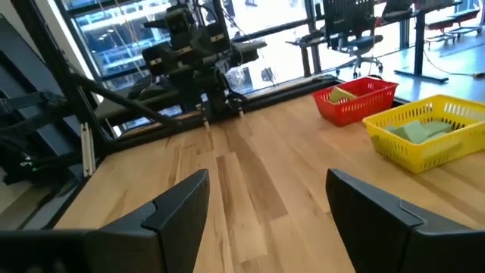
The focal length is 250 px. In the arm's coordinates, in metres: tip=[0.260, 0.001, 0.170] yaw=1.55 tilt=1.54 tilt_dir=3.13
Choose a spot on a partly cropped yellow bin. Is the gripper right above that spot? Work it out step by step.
Partly cropped yellow bin: at (452, 110)
Spot straight below the gripper: below the picture
Error right in the picture: about 0.304 m
Error up in the picture: about 0.295 m
Picture right, in the arm's axes = (cos(yaw), sin(yaw)) = (cos(1.55), sin(1.55)) = (0.021, 1.000)
Picture up, in the arm's axes = (-sin(yaw), cos(yaw)) = (-1.000, 0.021)
Move = error right * picture right + error up * picture up = 0.304 * (0.021, 1.000) + 0.295 * (-1.000, 0.021) = (-0.289, 0.310) m
Target = tip + move = (0.260, 0.001) + (-0.289, 0.310) = (-0.029, 0.311) m
Length of the move = sqrt((-0.289)^2 + 0.310^2) = 0.424 m
Lined up (within 0.02 m)? 0.424 >= 0.02, so no
